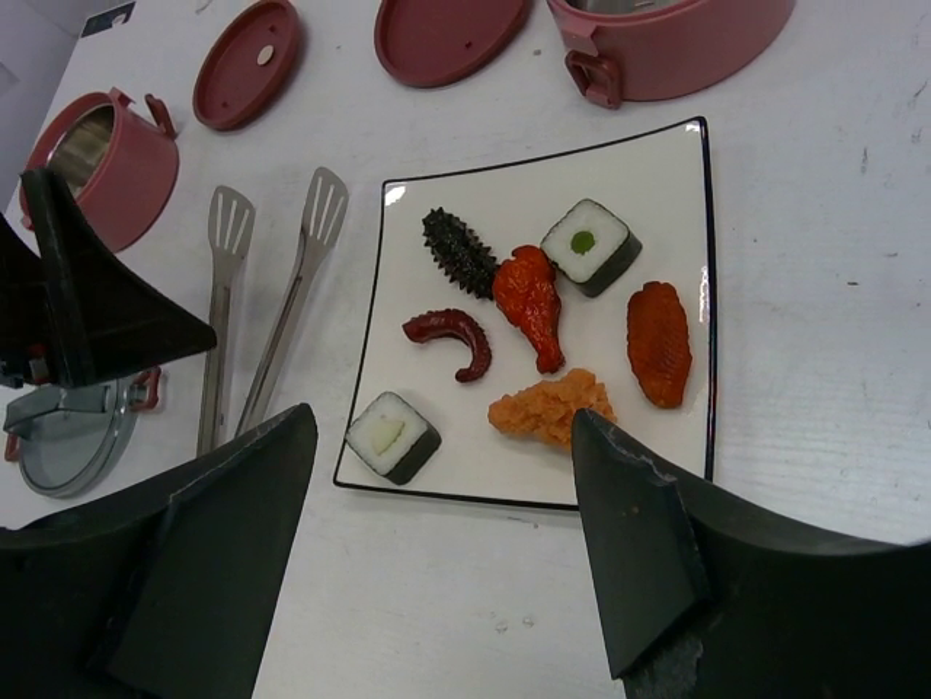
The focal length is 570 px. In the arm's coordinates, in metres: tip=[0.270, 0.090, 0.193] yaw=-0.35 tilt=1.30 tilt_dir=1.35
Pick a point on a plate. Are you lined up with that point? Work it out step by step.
Plate: pixel (650, 178)
Where the gripper would land if lowered straight down: (601, 504)
Offset right in the image ≈ 0.048 m
Offset up in the image ≈ 0.187 m
Image right, in the arm's axes = (cos(yaw), sin(yaw)) = (cos(-0.35), sin(-0.35)) = (0.939, -0.343)
Image up, in the arm's axes = (-sin(yaw), cos(yaw)) = (0.343, 0.939)
Move = offset right × image right + offset up × image up = 0.048 × (0.939, -0.343) + 0.187 × (0.343, 0.939) = (0.109, 0.159) m
Goal = tip + move = (0.270, 0.090) + (0.109, 0.159) = (0.379, 0.249) m
Distance to move = √(0.109² + 0.159²) = 0.193 m
Lined up (within 0.02 m)? 0.193 ≥ 0.02, so no
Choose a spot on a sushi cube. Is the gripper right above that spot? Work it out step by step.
Sushi cube: pixel (393, 437)
Where the gripper would land if lowered straight down: (601, 504)
Offset right in the image ≈ -0.107 m
Offset up in the image ≈ 0.039 m
Image right, in the arm's axes = (cos(yaw), sin(yaw)) = (cos(-0.35), sin(-0.35)) = (0.939, -0.343)
Image up, in the arm's axes = (-sin(yaw), cos(yaw)) = (0.343, 0.939)
Move = offset right × image right + offset up × image up = -0.107 × (0.939, -0.343) + 0.039 × (0.343, 0.939) = (-0.087, 0.073) m
Goal = tip + move = (0.270, 0.090) + (-0.087, 0.073) = (0.183, 0.163) m
Distance to move = √((-0.087)² + 0.073²) = 0.114 m
Lined up (within 0.02 m)? 0.114 ≥ 0.02, so no
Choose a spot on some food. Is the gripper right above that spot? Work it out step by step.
Food: pixel (589, 246)
Where the gripper would land if lowered straight down: (601, 504)
Offset right in the image ≈ 0.013 m, after correcting for the viewing angle (in raw pixels, the point is left of the landing spot)
Offset up in the image ≈ 0.134 m
Image right, in the arm's axes = (cos(yaw), sin(yaw)) = (cos(-0.35), sin(-0.35)) = (0.939, -0.343)
Image up, in the arm's axes = (-sin(yaw), cos(yaw)) = (0.343, 0.939)
Move = offset right × image right + offset up × image up = 0.013 × (0.939, -0.343) + 0.134 × (0.343, 0.939) = (0.058, 0.121) m
Goal = tip + move = (0.270, 0.090) + (0.058, 0.121) = (0.328, 0.211) m
Distance to move = √(0.058² + 0.121²) = 0.134 m
Lined up (within 0.02 m)? 0.134 ≥ 0.02, so no
